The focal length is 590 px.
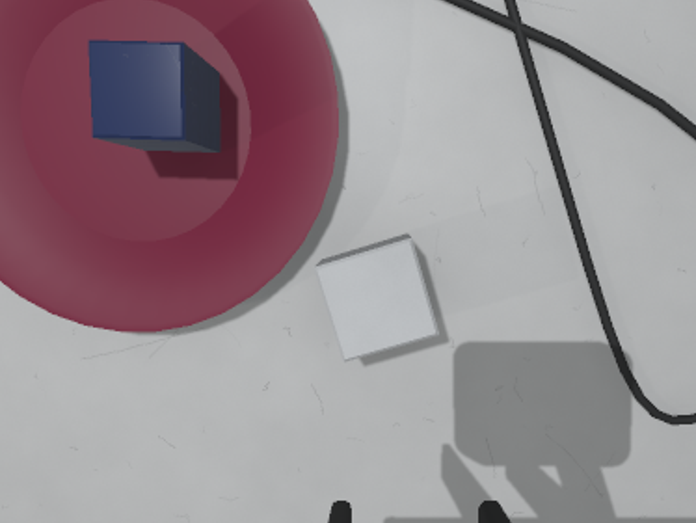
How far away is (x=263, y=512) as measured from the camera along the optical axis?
27.7 cm

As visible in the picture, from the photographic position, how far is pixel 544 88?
25.4 cm

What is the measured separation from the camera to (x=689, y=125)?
0.248m

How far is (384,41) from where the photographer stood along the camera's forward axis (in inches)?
10.06

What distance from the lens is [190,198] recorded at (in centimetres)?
26.1

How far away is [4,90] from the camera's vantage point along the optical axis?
0.850 feet

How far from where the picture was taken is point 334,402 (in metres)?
0.270

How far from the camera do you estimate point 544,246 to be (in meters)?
0.259

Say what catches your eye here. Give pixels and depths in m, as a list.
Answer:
- cube (376, 298): 0.226 m
- block (153, 95): 0.210 m
- plate (32, 105): 0.262 m
